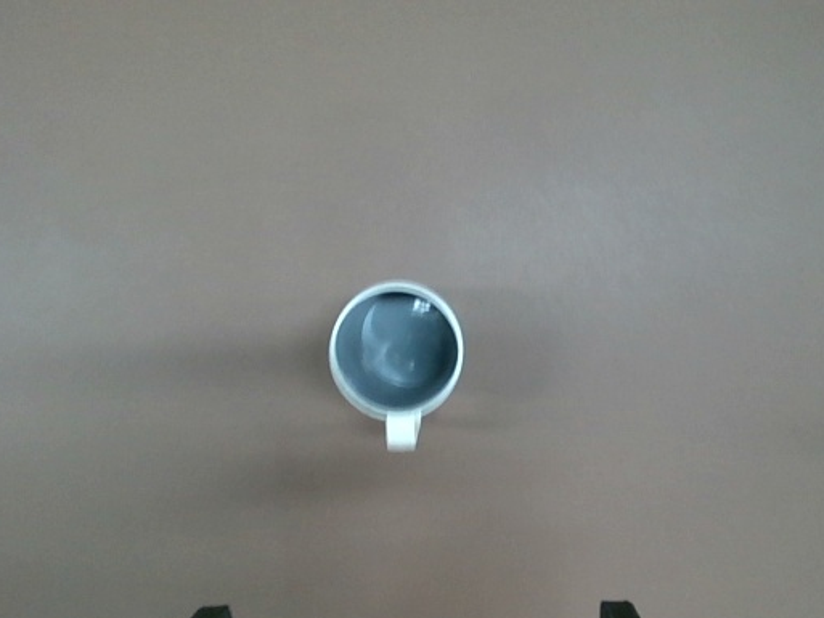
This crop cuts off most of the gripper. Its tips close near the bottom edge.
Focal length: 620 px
Which direction and how far sideways to align the fingertips with the cup located at (395, 341)?
1. 3 cm to the left 2. 3 cm to the right
Answer:
1
How far must you still advance to be level with the cup located at (395, 341)?
1. 31 cm 2. 48 cm
Answer:
1
To line the tool tip up with the cup located at (395, 341), do you move up or down in the image?
1. up 2. down
Answer:
1
